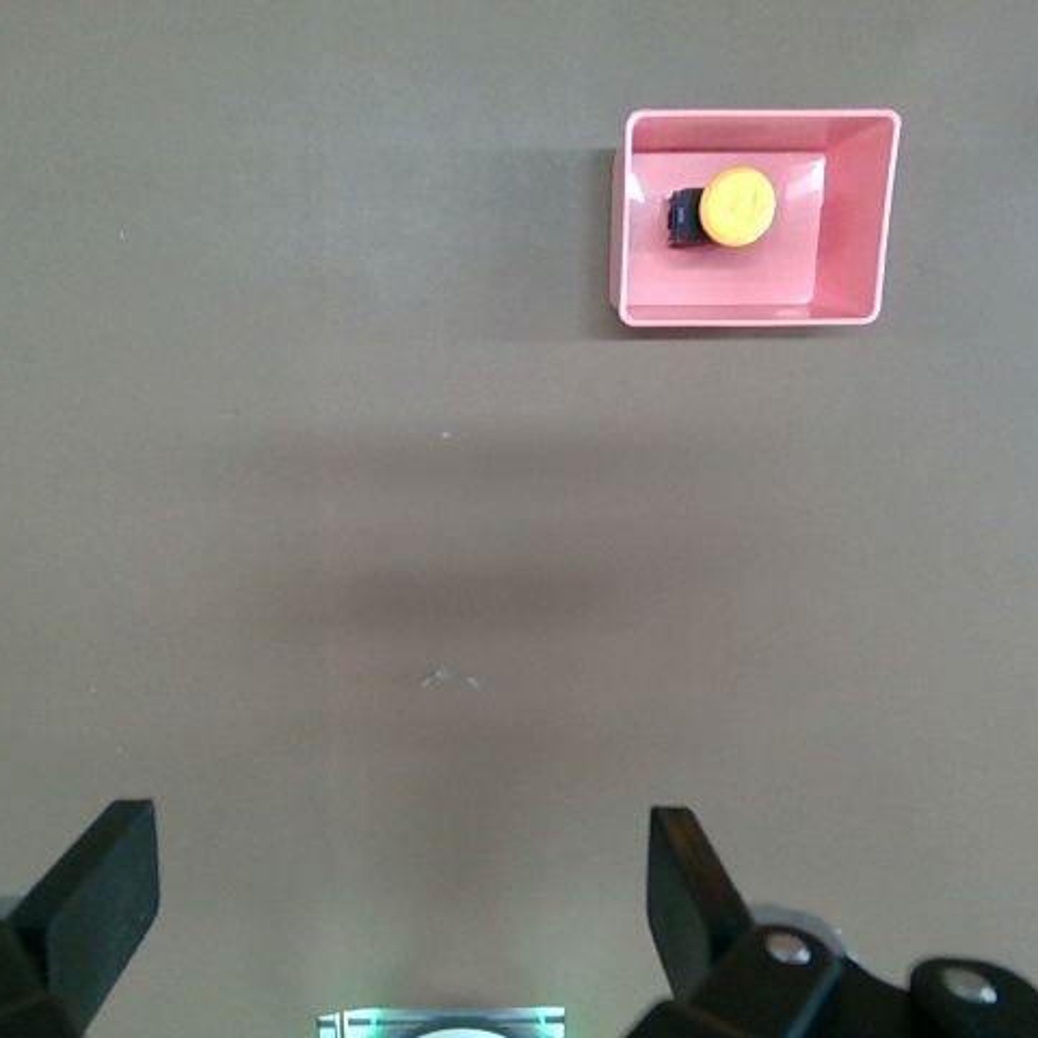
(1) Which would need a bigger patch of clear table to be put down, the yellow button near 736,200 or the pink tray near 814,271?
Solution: The pink tray
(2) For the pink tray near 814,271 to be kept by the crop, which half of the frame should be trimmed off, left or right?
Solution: Left
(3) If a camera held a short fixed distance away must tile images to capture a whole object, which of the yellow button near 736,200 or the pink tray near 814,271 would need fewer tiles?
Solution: The yellow button
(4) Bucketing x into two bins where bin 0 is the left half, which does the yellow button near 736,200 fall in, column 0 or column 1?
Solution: Column 1
